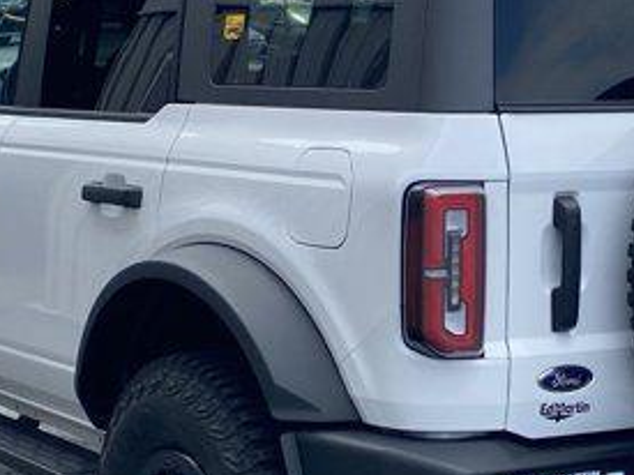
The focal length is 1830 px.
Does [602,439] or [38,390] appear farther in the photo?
[38,390]

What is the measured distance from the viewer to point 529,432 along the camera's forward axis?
359 cm

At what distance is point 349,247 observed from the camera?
3.63 meters

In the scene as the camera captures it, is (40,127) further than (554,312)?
Yes

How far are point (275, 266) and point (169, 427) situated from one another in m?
0.44

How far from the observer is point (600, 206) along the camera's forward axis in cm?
363

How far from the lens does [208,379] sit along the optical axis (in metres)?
3.93

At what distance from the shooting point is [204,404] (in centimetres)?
388

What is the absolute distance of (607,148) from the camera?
11.9ft

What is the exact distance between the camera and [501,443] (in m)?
3.56

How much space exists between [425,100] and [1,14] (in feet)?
6.76

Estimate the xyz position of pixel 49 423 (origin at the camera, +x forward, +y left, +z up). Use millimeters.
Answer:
(5017, 734, -510)

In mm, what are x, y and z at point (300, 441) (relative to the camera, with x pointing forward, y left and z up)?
(3700, 33, -414)

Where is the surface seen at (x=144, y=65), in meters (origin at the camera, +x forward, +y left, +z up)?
(4.51, 0.43, 0.42)

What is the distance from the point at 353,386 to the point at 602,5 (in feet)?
3.09

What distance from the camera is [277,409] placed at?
3689mm

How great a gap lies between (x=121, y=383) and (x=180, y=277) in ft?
2.25

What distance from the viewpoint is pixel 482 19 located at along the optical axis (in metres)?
3.62

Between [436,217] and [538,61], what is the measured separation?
0.43 metres

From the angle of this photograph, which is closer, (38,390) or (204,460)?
(204,460)

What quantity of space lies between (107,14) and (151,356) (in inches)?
37.1
